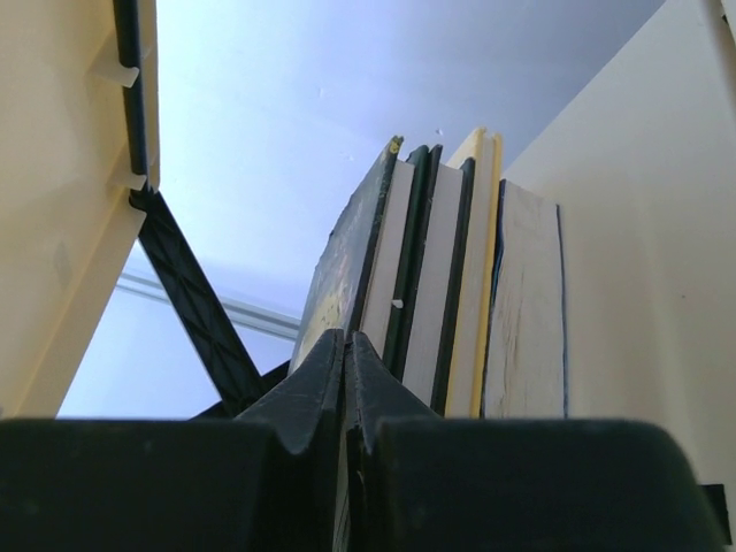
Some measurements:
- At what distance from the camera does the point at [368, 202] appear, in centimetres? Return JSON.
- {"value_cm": 19.4}
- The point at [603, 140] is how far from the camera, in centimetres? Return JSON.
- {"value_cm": 19.2}
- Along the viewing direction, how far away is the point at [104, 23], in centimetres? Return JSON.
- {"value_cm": 20.1}
